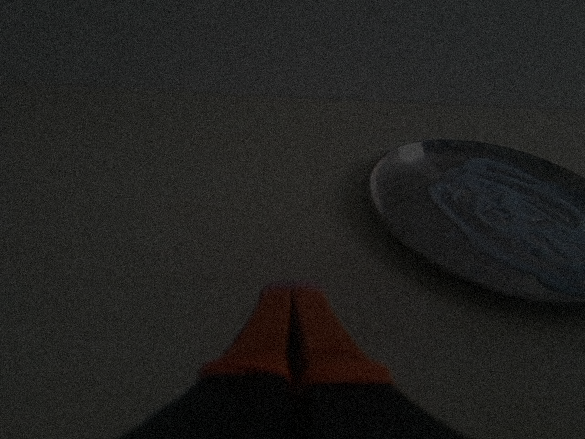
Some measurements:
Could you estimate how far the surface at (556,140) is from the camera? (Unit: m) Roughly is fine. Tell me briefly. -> The camera is 0.61 m from the surface at (556,140).
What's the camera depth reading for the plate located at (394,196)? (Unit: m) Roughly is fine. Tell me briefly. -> 0.46 m, roughly.
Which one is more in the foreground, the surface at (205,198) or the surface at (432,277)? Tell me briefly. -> The surface at (432,277) is in front.
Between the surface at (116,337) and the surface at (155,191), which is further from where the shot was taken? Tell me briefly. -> The surface at (155,191).
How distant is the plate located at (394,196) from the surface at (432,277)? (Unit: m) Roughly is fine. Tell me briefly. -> roughly 0.11 m
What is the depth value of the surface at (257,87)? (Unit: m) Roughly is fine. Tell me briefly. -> Approximately 0.66 m.
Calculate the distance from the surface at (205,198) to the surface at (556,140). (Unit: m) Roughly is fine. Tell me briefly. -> Somewhere around 0.47 m.
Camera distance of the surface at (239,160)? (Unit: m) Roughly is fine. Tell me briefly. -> It's roughly 0.51 m from the lens.
